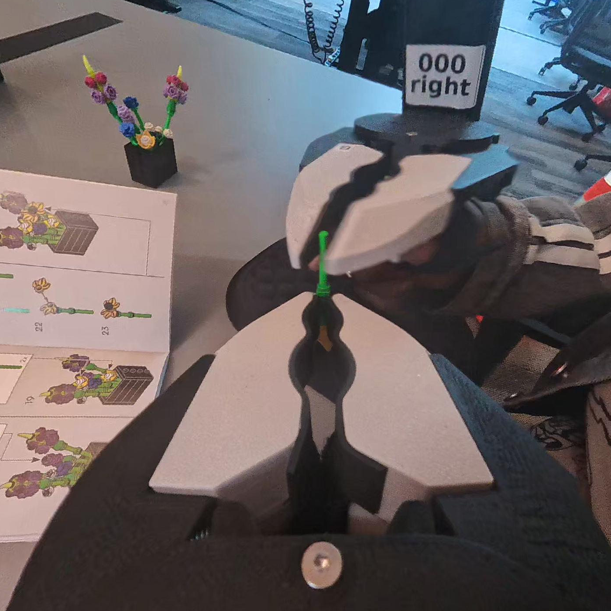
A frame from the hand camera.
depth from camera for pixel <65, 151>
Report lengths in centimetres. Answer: Pixel <65, 151> appears at a camera distance of 35.4 centimetres.
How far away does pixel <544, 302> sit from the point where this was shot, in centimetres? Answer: In camera coordinates, pixel <544, 302> has a depth of 23.2 centimetres.
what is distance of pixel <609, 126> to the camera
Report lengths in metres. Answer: The range from the camera to pixel <609, 126> is 2.972 metres.
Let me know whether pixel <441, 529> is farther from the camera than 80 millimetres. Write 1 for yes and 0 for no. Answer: 0
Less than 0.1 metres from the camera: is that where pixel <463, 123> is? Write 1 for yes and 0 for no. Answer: 0
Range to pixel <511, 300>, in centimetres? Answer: From where the picture was taken, pixel <511, 300> is about 23.4 centimetres away.
